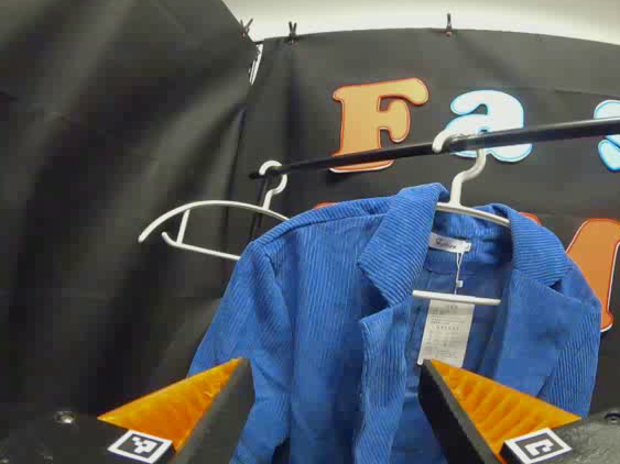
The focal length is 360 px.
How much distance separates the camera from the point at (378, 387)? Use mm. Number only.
231
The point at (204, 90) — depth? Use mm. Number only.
935
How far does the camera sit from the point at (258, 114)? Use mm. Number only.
1096
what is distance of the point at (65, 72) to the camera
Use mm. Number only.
491
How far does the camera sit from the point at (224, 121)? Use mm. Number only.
1052
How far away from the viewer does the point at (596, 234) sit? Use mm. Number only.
598
